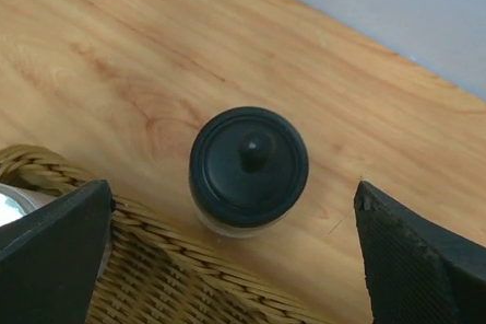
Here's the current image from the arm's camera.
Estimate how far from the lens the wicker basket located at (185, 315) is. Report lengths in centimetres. 31.2 cm
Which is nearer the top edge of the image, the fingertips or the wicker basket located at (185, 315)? the fingertips
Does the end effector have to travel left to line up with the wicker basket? yes
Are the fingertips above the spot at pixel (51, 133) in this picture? no
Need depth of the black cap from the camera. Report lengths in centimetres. 21.3 cm
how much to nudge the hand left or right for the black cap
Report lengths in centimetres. 0.7 cm to the right
